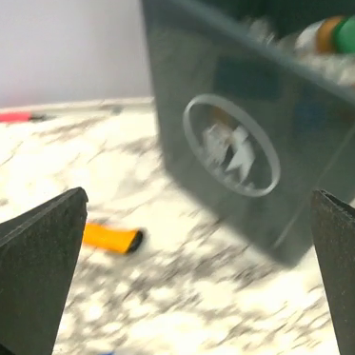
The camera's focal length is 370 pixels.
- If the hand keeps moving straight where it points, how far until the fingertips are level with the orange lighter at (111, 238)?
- 15.7 cm more.
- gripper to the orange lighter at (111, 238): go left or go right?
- Left, judging by the image.
